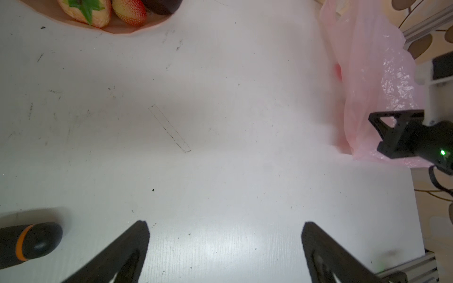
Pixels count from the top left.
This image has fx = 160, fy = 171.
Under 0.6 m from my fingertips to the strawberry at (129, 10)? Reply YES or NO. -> YES
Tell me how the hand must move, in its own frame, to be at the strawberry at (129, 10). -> 0.122 m to the left, 0.139 m up, 0.195 m forward
